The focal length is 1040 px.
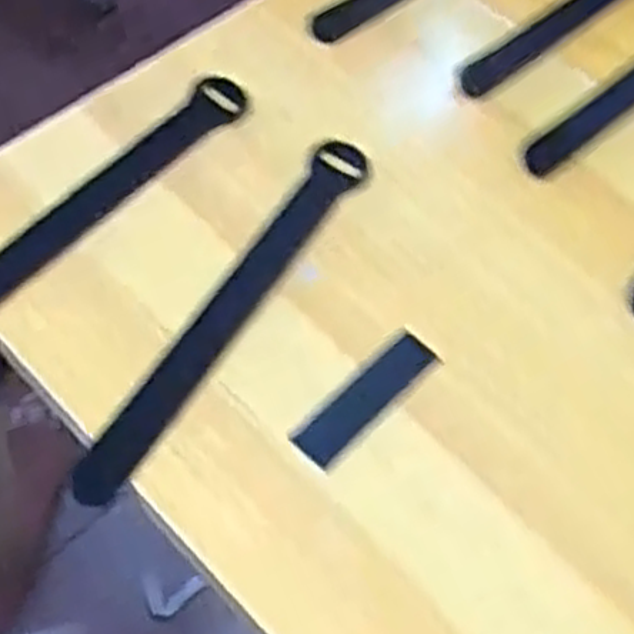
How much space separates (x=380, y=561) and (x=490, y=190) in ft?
0.592

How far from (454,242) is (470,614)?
0.159 meters

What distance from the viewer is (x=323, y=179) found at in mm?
468

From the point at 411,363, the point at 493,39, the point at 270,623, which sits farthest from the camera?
the point at 493,39

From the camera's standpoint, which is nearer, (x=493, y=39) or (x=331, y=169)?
(x=331, y=169)

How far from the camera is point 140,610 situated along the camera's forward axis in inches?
33.17

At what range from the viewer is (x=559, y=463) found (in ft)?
1.343

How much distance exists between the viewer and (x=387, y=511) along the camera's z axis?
1.277 ft

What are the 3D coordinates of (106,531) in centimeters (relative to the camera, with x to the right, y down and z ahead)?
(-17.0, 17.3, 84.5)

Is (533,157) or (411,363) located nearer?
(411,363)

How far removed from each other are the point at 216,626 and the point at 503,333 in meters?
0.497

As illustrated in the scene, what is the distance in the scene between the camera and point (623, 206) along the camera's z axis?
1.572 ft

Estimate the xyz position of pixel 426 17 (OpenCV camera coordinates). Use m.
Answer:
(0.055, -0.151, 0.522)

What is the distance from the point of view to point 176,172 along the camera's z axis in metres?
0.448

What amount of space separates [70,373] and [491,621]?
7.47 inches

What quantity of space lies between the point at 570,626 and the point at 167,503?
149 mm

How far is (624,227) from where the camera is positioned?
473 millimetres

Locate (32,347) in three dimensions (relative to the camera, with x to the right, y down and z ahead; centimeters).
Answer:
(-11.4, 1.2, 41.2)

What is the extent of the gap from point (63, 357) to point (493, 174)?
208 mm

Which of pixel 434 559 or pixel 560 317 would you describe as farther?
pixel 560 317

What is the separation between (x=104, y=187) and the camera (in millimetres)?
445

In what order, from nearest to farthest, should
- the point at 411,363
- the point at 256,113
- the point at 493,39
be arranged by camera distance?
the point at 411,363, the point at 256,113, the point at 493,39

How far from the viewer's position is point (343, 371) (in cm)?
41.6
